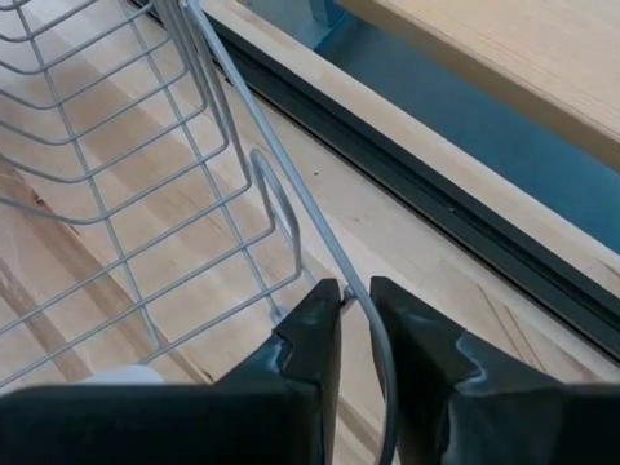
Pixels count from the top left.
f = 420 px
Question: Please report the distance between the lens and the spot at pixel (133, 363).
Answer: 23.3 cm

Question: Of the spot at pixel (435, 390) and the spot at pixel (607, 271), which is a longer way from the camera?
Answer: the spot at pixel (607, 271)

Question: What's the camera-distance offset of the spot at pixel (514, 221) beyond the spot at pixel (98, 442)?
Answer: 16.8 cm

